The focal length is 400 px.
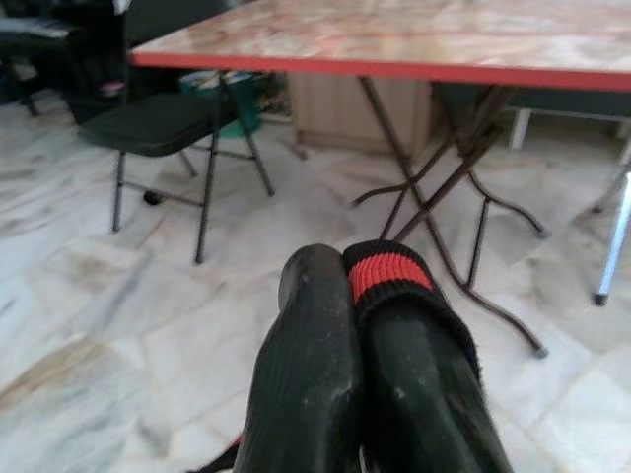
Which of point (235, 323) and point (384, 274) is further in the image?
point (235, 323)

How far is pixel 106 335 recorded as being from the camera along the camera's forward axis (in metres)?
1.070

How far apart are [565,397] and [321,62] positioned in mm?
867

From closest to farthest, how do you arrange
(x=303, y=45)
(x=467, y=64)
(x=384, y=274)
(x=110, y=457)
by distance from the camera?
(x=384, y=274), (x=467, y=64), (x=303, y=45), (x=110, y=457)

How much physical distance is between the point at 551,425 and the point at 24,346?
1299 millimetres

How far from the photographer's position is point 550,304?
3.505 feet

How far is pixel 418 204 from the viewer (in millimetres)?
863

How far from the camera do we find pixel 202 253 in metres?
1.297

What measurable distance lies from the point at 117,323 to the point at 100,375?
0.158 meters

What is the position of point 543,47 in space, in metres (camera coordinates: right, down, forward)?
(0.273, -0.227, 0.481)

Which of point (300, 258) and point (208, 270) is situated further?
point (208, 270)

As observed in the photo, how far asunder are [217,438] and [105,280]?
2.144ft

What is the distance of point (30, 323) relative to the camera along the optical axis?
1112 mm

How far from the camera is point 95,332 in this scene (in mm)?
1078

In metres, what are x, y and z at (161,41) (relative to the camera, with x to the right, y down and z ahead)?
(-0.289, -0.353, 0.726)

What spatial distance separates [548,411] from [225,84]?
1155mm

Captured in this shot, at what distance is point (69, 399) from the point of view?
0.935 metres

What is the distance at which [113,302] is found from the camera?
1.158 m

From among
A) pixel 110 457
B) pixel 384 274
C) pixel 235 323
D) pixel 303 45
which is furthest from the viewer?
pixel 235 323

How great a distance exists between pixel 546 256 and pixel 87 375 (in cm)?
131.9

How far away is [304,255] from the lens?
8.4 cm

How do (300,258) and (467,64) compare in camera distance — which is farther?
(467,64)

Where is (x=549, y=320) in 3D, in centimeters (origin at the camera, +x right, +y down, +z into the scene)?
(59.8, 22.4, 102.5)
